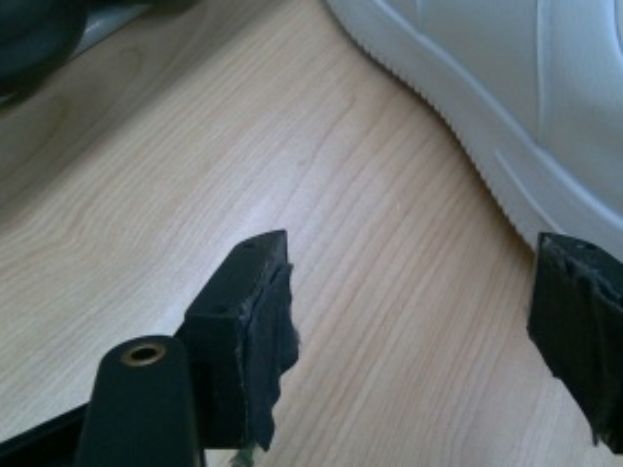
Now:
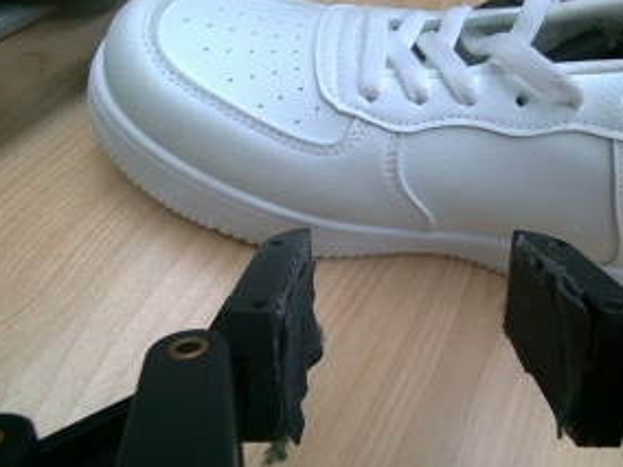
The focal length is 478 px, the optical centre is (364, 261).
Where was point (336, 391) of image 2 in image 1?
[423, 345]
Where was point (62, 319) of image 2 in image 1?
[179, 281]
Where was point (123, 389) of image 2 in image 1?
hidden
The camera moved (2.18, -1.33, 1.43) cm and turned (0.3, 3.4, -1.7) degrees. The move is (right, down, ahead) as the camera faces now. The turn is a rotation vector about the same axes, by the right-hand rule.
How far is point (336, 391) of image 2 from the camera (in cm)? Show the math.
In image 1: (423, 345)
Lens distortion: small
Corrected for the turn = (423, 345) rotated by (-0.3, -3.4, 1.7) degrees = (392, 348)
Disparity in x = 392 − 336 = 56 px
Pixels from centre = 392 − 364 = 28 px
Depth = (focal length × move right − pixels from centre × move ahead) ÷ disparity = (478 × 2.18 − 28 × 1.43) ÷ 56 = (1042.04 − 40.04) ÷ 56 = 1002 ÷ 56 = 17.9 cm
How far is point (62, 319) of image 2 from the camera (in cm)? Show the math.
In image 1: (179, 281)
Lens distortion: small
Corrected for the turn = (179, 281) rotated by (-0.3, -3.4, 1.7) degrees = (145, 278)
Disparity in x = 145 − 62 = 83 px
Pixels from centre = 145 − 364 = -219 px
Depth = (focal length × move right − pixels from centre × move ahead) ÷ disparity = (478 × 2.18 − (-219) × 1.43) ÷ 83 = (1042.04 − (-313.17)) ÷ 83 = 1355.21 ÷ 83 = 16.3 cm
